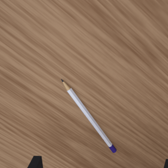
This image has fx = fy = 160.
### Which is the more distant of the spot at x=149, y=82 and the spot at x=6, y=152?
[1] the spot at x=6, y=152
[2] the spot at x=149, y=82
[1]

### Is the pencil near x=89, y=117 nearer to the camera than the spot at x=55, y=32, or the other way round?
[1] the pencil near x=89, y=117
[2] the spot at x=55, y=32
[2]

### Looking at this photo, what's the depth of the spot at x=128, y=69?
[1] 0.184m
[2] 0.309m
[1]

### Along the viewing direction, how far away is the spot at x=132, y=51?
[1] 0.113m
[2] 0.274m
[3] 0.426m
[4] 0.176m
[4]

